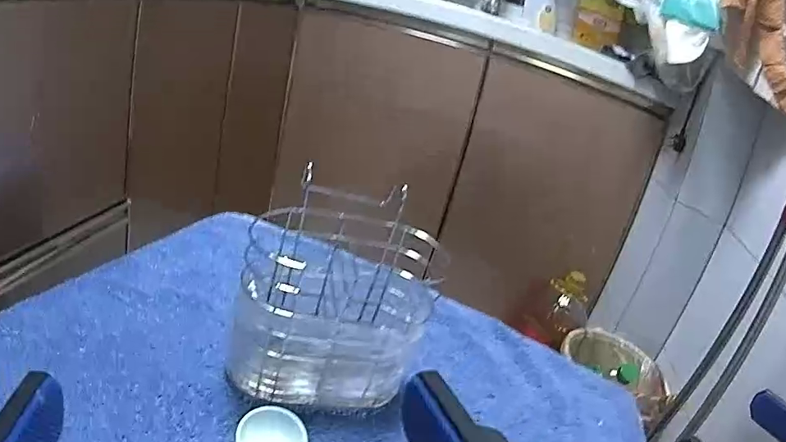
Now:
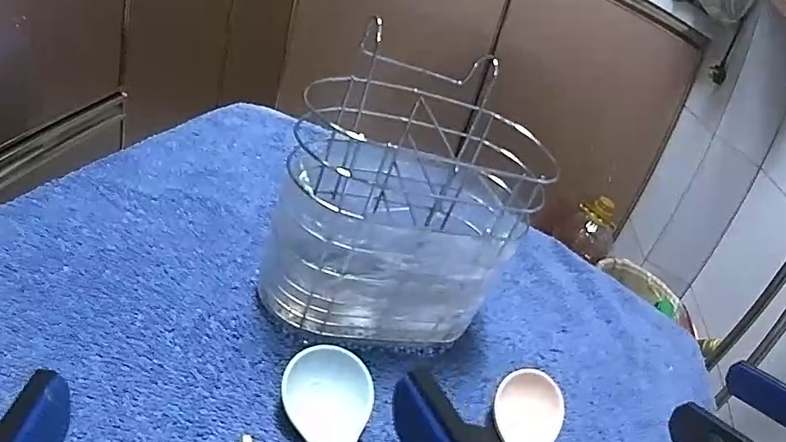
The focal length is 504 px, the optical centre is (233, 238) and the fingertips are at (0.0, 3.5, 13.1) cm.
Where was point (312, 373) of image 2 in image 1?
[259, 426]
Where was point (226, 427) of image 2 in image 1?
out of view
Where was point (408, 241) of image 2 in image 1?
[330, 330]
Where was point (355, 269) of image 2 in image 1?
[291, 351]
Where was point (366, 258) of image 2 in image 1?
[298, 343]
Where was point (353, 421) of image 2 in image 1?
out of view
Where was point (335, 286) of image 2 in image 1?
[277, 364]
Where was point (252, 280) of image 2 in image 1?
[222, 360]
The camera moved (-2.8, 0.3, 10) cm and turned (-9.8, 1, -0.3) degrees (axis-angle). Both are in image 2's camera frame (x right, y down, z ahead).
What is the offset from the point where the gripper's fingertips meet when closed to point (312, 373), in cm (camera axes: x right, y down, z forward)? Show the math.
In image 1: (259, 426)
Lens distortion: small
With the camera's turn undone = (259, 426) rotated by (9.8, -1, 0.3) degrees = (248, 333)
Parallax in x = 248 − 312 = -64 px
Pixels from centre = 248 − 233 = 15 px
Depth = (focal length × move right − pixels from centre × move ahead) ÷ parallax = (504 × (-2.8) − 15 × 10) ÷ (-64) = (-1411.2 − 150) ÷ (-64) = -1561.2 ÷ (-64) = 24.4 cm
Right of the camera ≈ 3.9 cm
Down from the camera ≈ 6.8 cm
From the fingertips = (right, down, depth) − fingertips = (3.9, 6.8, 24.4) − (0.0, 3.5, 13.1) = (3.9, 3.3, 11.3) cm
Is that point where the fingertips would close? no
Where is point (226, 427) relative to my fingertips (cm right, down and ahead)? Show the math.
In image 1: out of view, so can't triangulate
Depth by eye ≈ 23.6 cm
Right of the camera ≈ -0.3 cm
Down from the camera ≈ 9.3 cm
From the fingertips = (right, down, depth) − fingertips = (-0.3, 9.3, 23.6) − (0.0, 3.5, 13.1) = (-0.3, 5.8, 10.5) cm
Is that point where the fingertips would close? no
